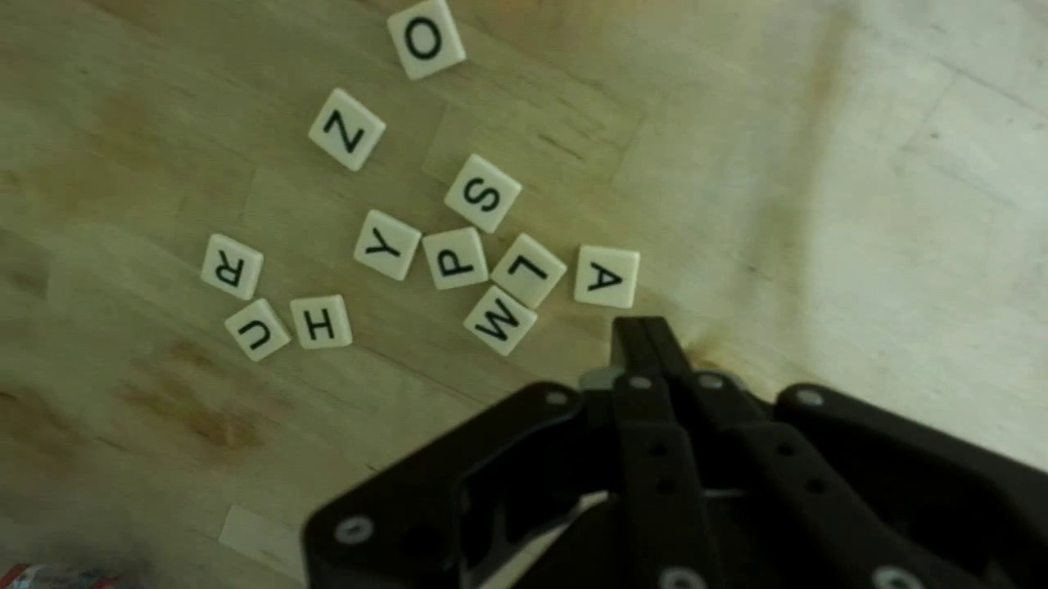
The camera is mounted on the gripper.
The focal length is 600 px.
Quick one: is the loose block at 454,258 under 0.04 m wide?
Yes.
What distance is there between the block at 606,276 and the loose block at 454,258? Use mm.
About 50 mm.
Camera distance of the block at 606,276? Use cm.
About 19.1 cm.
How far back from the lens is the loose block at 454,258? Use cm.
About 19.7 cm.
